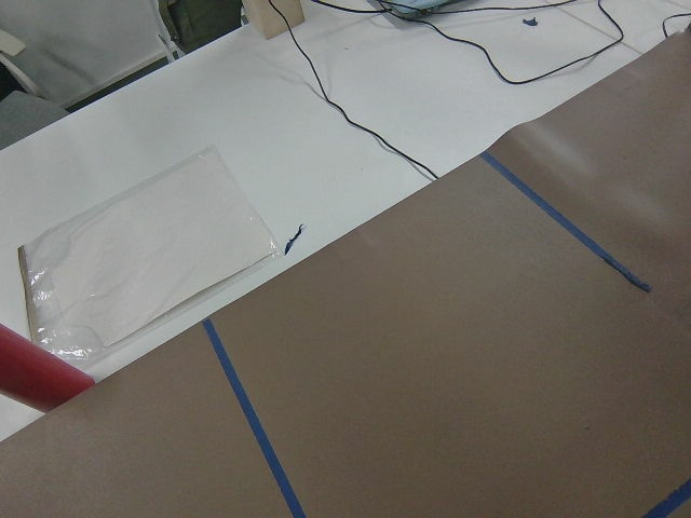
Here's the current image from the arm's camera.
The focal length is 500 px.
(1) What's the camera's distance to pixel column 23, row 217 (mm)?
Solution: 882mm.
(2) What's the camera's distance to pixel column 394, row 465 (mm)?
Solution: 463mm.
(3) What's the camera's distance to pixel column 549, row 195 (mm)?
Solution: 592mm.
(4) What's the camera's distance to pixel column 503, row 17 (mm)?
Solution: 953mm.
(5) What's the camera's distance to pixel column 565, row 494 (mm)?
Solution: 426mm.
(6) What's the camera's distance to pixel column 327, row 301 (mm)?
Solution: 568mm.
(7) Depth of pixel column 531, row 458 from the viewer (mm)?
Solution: 446mm.
